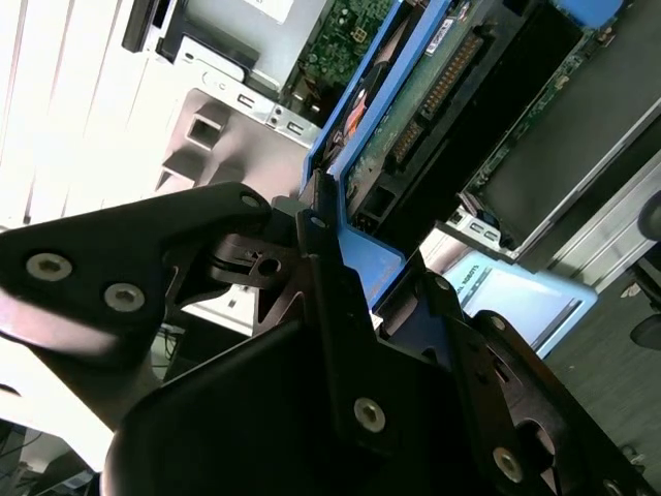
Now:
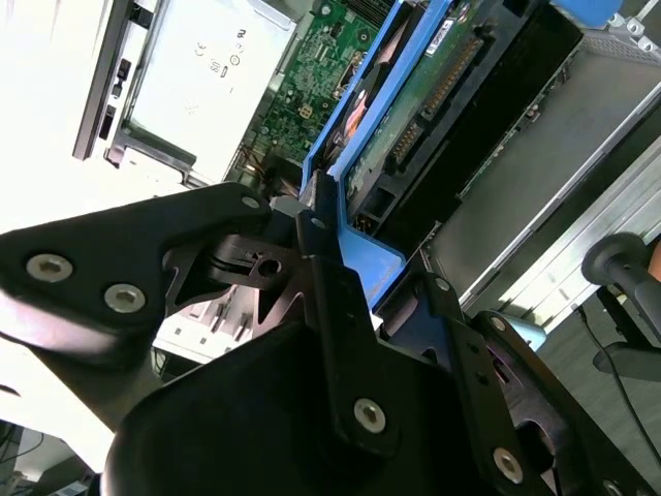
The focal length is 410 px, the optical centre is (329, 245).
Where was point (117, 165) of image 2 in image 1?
[171, 60]
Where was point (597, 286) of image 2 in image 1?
[653, 242]
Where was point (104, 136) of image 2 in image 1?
[159, 23]
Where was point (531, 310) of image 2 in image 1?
[580, 269]
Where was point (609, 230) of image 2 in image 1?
out of view
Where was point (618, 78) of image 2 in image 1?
out of view
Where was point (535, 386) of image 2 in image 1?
on the gripper
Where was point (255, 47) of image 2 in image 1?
out of view
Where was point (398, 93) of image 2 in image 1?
moved
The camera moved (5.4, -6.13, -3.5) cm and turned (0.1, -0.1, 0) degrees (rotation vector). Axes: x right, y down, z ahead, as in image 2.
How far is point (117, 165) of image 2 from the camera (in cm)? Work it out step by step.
In image 1: (171, 60)
Lens distortion: small
Corrected for the turn = (171, 60) rotated by (-0.1, 0.1, 0) degrees = (172, 61)
Disparity in y = 61 - 165 = -104 px
Pixels from centre = 61 - 245 = -184 px
Depth = (focal length * move down - pixels from centre * move ahead) / disparity = (410 * (-6.13) - (-184) * (-3.5)) / (-104) = (-2513.3 - 644) / (-104) = -3157.3 / (-104) = 30.4 cm
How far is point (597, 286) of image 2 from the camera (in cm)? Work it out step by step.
In image 1: (653, 242)
Lens distortion: small
Corrected for the turn = (653, 242) rotated by (-0.1, 0.1, 0) degrees = (654, 243)
Disparity in x = 654 - 597 = 57 px
Pixels from centre = 654 - 329 = 325 px
Depth = (focal length * move right - pixels from centre * move ahead) / disparity = (410 * 5.4 - 325 * (-3.5)) / 57 = (2214 - (-1137.5)) / 57 = 3351.5 / 57 = 58.8 cm
